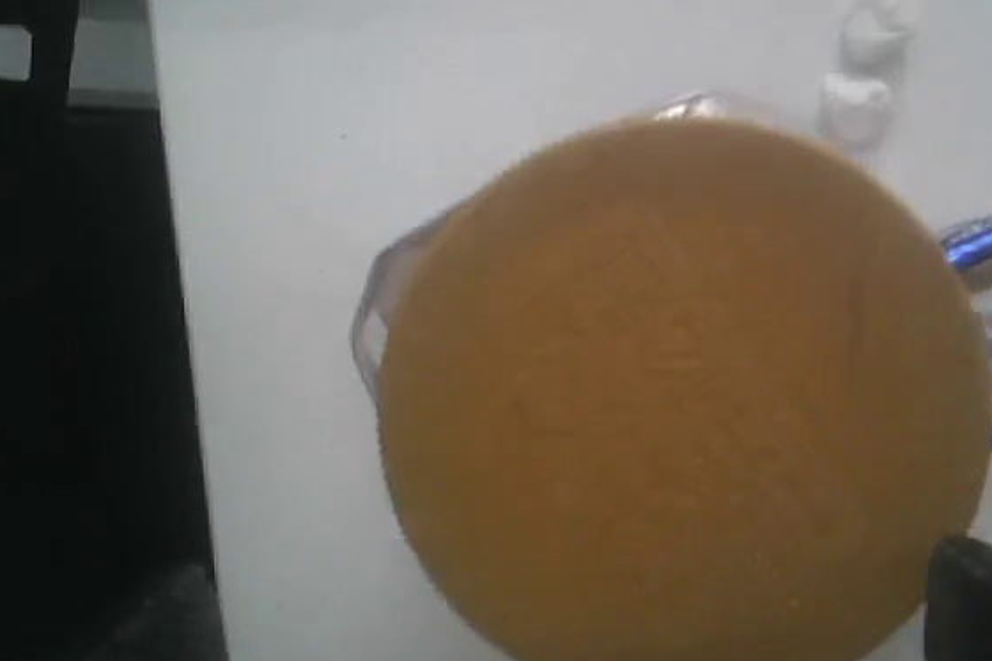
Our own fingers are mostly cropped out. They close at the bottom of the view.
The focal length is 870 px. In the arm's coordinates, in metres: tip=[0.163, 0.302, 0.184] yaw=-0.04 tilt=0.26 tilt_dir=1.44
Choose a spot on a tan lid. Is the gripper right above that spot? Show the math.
Tan lid: pixel (688, 397)
Going straight down, the gripper lands at: (562, 584)
Offset right in the image ≈ 0.018 m
Offset up in the image ≈ 0.031 m
Image right, in the arm's axes = (cos(yaw), sin(yaw)) = (cos(-0.04), sin(-0.04)) = (0.999, -0.040)
Image up, in the arm's axes = (-sin(yaw), cos(yaw)) = (0.040, 0.999)
Move = offset right * image right + offset up * image up = 0.018 * (0.999, -0.040) + 0.031 * (0.040, 0.999) = (0.019, 0.030) m
New position = tip + move = (0.163, 0.302) + (0.019, 0.030) = (0.182, 0.332) m
Distance to move = sqrt(0.019^2 + 0.030^2) = 0.036 m
Lined up (within 0.02 m)? 0.036 >= 0.02, so no
